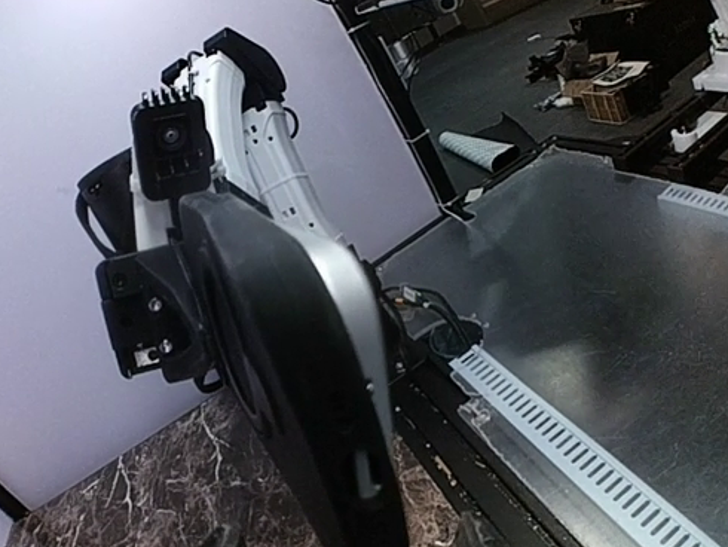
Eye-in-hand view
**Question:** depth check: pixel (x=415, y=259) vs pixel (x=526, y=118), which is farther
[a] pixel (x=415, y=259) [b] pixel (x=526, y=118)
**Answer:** b

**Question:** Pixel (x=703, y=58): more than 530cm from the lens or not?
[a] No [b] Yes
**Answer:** a

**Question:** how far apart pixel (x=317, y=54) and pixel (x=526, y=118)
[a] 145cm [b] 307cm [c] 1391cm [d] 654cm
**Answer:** b

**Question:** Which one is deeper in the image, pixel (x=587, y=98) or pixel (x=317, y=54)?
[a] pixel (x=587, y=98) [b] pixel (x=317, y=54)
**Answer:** a

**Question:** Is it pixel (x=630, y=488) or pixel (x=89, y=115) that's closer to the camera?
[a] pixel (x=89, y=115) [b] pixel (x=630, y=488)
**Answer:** b

